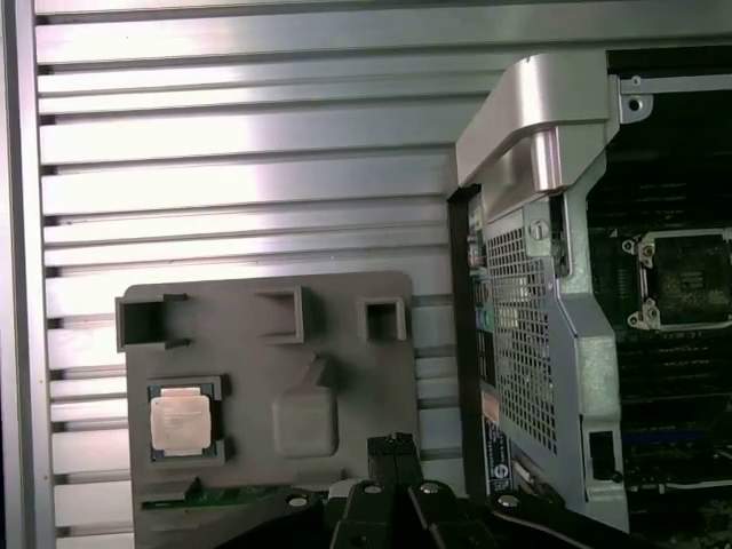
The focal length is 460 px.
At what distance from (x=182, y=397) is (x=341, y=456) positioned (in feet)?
0.412

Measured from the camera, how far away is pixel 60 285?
349 mm

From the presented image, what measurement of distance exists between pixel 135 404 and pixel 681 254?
16.76 inches

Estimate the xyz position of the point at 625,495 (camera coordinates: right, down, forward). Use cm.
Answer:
(10.6, 8.8, 18.3)

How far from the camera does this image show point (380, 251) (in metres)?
0.356

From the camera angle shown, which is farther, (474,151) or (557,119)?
(474,151)

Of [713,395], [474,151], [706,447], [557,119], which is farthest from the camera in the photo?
[713,395]

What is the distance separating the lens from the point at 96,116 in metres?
0.354

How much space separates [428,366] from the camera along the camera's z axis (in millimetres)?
353

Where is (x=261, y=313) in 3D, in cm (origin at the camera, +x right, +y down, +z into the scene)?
(-7.8, 2.6, 34.5)

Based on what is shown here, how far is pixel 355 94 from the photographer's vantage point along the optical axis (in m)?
0.359

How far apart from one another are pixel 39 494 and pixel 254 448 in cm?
16.9

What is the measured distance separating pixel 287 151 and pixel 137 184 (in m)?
0.120

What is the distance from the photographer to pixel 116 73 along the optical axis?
14.00 inches

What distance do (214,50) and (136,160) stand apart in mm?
106

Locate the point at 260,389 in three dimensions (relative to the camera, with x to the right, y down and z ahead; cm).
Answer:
(-7.8, 8.3, 34.3)

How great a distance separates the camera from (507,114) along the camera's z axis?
0.669 ft

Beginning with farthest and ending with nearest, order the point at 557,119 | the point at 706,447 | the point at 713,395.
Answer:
1. the point at 713,395
2. the point at 706,447
3. the point at 557,119

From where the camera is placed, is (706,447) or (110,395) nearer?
(706,447)

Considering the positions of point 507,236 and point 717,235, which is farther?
point 717,235

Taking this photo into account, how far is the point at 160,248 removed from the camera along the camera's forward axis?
352 millimetres

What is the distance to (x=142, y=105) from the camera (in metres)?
0.355

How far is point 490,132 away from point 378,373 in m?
0.195
